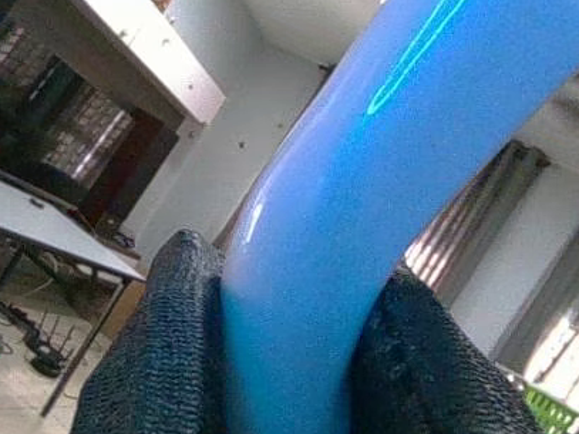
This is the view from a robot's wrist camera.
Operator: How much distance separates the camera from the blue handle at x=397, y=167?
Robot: 0.073 meters
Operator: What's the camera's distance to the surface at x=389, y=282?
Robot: 0.081 meters
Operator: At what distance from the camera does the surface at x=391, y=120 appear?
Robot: 0.073 meters
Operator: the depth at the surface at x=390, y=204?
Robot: 0.075 meters
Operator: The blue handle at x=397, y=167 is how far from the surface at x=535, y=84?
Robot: 0.021 meters
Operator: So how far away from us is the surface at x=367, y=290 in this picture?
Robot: 0.077 meters
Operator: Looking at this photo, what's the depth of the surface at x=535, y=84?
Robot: 0.077 meters
